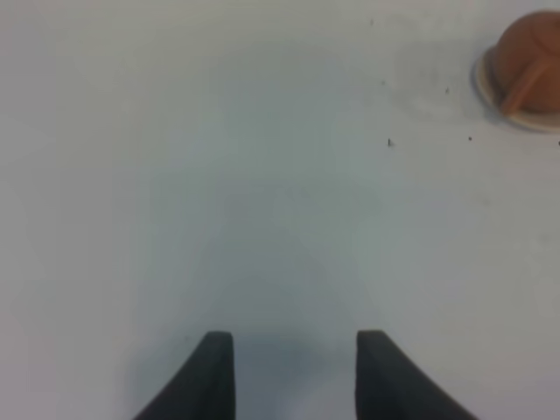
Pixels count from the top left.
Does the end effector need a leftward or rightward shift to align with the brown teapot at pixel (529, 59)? right
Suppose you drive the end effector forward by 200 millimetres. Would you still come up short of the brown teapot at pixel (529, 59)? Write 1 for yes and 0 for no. 1
